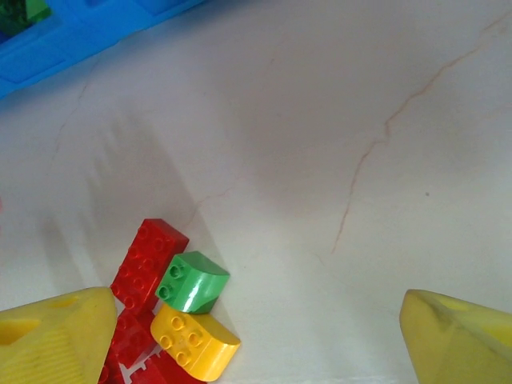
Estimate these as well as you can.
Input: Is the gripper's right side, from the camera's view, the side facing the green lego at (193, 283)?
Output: no
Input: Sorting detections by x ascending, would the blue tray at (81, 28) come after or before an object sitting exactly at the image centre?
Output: before
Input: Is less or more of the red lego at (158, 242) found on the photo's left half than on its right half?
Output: more
